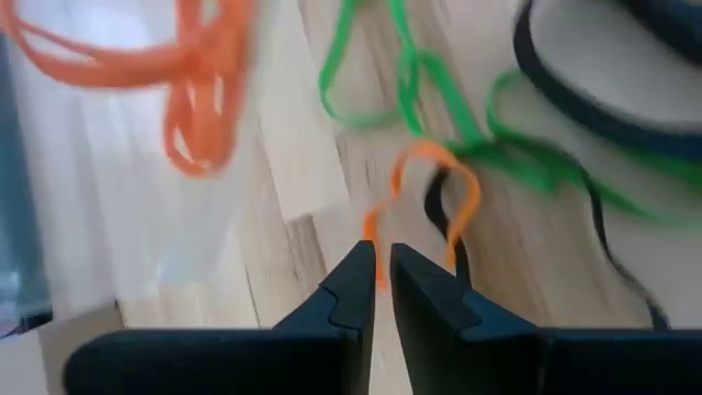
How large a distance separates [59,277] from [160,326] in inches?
6.36

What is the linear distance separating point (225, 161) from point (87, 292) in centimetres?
21.0

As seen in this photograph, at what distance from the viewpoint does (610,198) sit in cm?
11.8

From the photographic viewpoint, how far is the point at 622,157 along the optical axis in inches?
4.57

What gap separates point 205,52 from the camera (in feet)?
0.71

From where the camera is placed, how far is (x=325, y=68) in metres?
0.17

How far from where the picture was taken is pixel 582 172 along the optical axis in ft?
0.40

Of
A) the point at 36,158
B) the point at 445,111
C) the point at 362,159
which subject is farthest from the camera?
the point at 36,158

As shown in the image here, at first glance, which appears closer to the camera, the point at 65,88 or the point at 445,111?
the point at 445,111

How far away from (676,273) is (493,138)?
2.82 inches

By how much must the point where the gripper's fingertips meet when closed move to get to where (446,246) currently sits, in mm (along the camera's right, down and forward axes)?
(29, 0, 38)

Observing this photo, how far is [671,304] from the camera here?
11.1cm

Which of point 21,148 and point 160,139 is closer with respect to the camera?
point 160,139

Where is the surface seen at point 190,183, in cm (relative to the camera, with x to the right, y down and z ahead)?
(-10.7, -1.1, 23.2)

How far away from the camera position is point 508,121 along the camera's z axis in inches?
5.27

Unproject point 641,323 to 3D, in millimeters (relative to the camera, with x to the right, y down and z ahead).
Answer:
(95, 40, 116)

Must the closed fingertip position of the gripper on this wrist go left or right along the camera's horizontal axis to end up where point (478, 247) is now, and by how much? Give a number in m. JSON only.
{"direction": "right", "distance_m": 0.040}

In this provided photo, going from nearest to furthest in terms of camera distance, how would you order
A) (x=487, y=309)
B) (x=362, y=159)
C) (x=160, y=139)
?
(x=487, y=309) < (x=362, y=159) < (x=160, y=139)

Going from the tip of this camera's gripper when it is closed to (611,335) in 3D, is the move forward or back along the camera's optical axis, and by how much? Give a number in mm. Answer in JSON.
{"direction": "back", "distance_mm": 74}

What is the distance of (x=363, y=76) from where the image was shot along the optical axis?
165 millimetres

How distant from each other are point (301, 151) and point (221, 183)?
64mm

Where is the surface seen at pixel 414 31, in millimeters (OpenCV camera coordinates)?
(26, -72, 151)

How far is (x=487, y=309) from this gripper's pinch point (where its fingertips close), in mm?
47

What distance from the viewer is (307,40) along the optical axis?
18.0 centimetres

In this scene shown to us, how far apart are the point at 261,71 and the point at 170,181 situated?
4.14 inches

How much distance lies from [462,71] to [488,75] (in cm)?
1.1

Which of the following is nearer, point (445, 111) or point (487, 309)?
point (487, 309)
